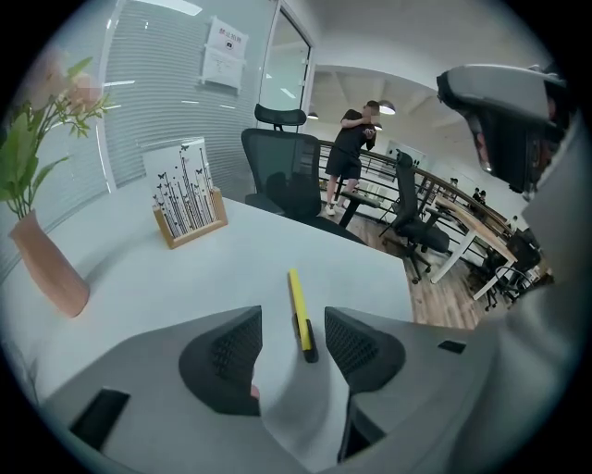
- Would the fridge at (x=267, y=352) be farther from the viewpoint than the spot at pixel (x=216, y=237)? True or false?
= fridge not found
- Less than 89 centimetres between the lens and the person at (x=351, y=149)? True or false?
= false
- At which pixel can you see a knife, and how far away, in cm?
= (x=298, y=308), 12 centimetres
